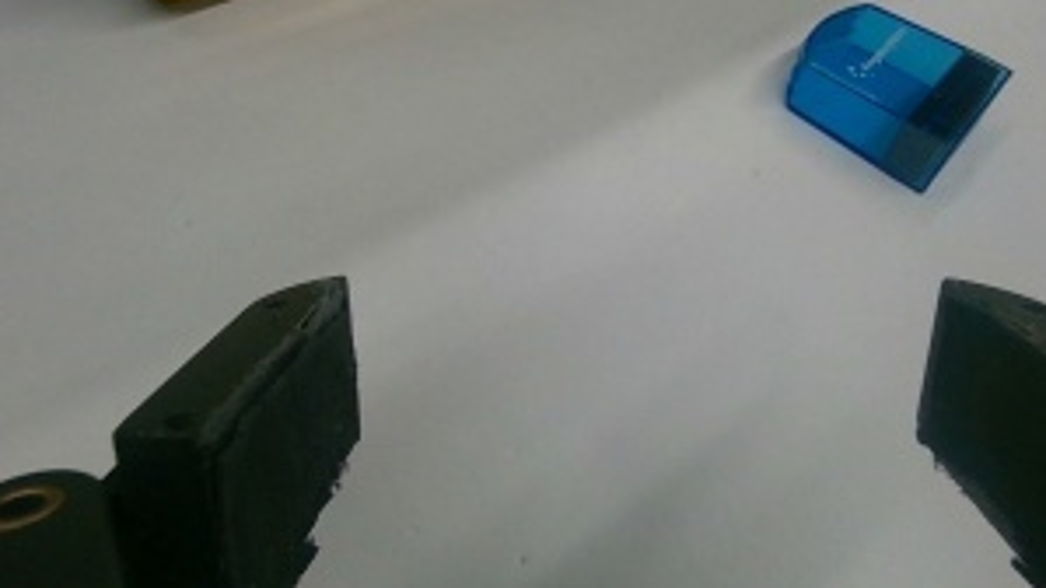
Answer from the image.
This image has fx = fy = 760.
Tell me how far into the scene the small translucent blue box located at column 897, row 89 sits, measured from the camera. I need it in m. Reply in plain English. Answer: The small translucent blue box located at column 897, row 89 lies at roughly 0.239 m from the camera.
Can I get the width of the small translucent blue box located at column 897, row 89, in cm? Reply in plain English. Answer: Measured across, the small translucent blue box located at column 897, row 89 comes to 5.8 cm.
